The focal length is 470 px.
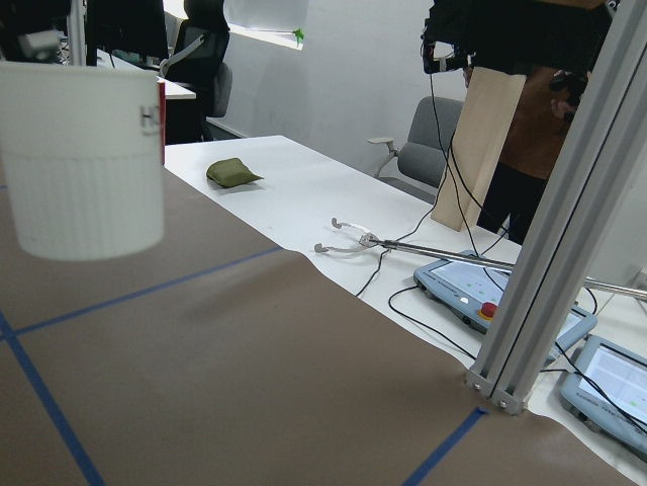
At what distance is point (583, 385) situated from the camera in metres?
0.710

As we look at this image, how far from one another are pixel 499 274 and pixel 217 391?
0.687m

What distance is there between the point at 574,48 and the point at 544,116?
1.418 feet

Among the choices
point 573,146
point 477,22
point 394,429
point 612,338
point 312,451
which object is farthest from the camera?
point 477,22

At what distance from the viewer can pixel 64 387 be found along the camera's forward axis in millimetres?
465

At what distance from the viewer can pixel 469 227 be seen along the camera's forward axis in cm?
125.0

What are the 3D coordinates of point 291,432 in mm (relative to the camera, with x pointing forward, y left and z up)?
(461, 33, -189)

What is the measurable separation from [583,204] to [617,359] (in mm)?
501

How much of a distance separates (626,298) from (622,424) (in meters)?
0.501

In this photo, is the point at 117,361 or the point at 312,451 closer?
the point at 312,451

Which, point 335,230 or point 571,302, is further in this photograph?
point 335,230

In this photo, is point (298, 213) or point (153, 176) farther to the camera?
point (298, 213)

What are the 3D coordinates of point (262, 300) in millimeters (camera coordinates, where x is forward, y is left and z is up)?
(647, 86, -81)

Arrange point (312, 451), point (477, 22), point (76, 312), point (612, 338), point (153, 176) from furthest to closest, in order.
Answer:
point (477, 22), point (612, 338), point (76, 312), point (312, 451), point (153, 176)

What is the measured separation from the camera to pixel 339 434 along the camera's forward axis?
468 millimetres

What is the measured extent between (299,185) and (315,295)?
0.689 meters

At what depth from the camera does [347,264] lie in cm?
97.7

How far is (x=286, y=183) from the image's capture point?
132.1 centimetres

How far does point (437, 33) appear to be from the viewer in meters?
1.138

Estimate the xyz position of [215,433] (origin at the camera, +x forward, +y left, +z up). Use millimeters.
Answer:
(446, 104, -183)

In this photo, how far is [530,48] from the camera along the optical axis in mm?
1002

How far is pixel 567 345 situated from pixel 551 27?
64.4cm

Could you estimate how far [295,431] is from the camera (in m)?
0.463
